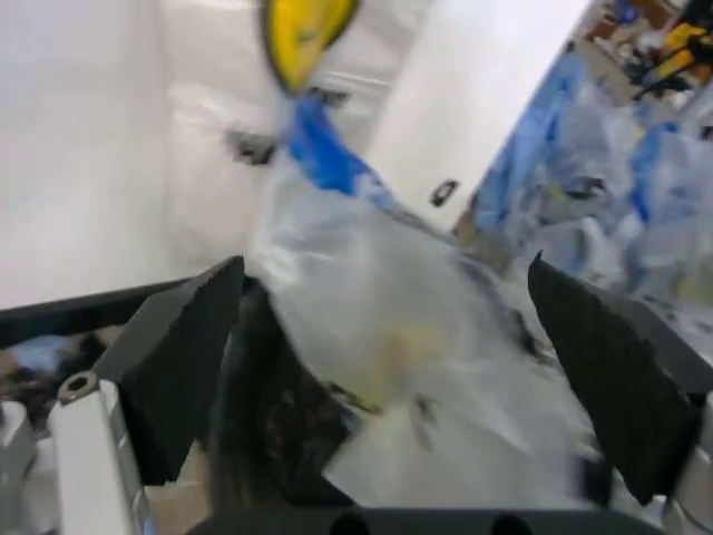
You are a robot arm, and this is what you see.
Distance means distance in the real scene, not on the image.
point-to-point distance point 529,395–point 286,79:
0.24m.
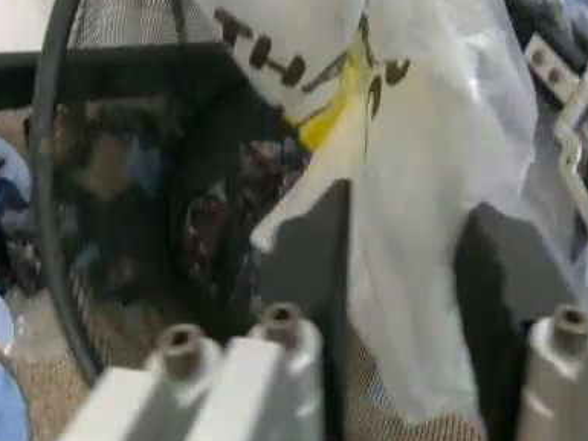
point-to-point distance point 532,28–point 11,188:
0.43m.
